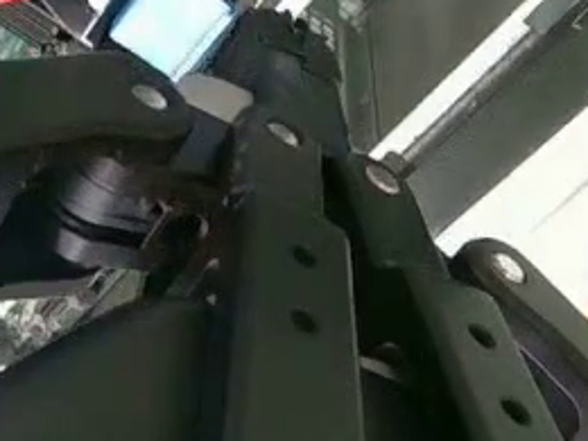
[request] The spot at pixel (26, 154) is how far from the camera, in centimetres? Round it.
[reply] It's about 9 cm away.
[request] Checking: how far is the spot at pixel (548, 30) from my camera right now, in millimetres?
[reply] The spot at pixel (548, 30) sits about 202 mm away.
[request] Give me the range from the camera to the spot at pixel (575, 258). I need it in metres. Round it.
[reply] The spot at pixel (575, 258) sits about 0.46 m away.
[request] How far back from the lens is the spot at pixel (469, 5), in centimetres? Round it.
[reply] Its depth is about 28 cm.
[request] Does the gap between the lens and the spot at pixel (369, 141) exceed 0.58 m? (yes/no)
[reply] no
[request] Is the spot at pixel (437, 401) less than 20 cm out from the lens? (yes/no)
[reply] yes
